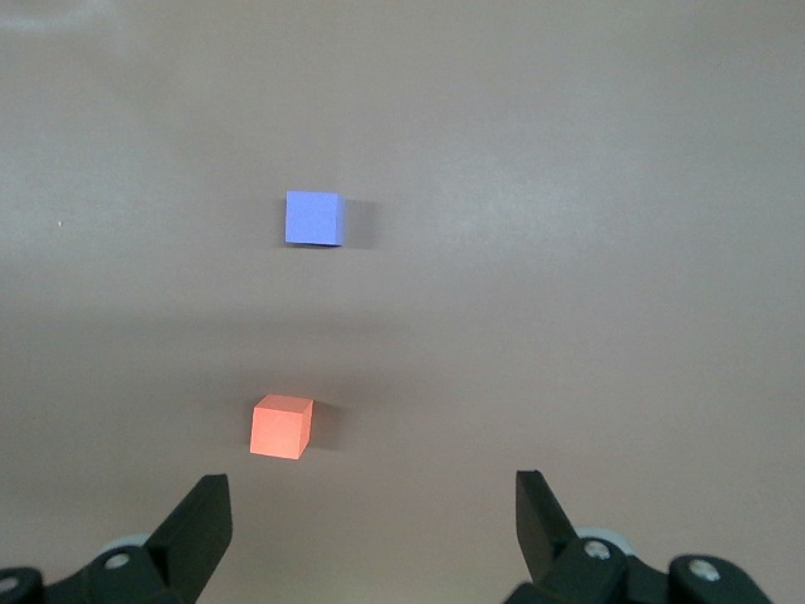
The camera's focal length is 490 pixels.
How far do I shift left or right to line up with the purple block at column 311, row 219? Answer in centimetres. 9.6 centimetres to the left to line up with the purple block at column 311, row 219.
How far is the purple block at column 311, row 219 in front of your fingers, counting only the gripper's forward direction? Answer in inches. Estimated 16.7 inches.
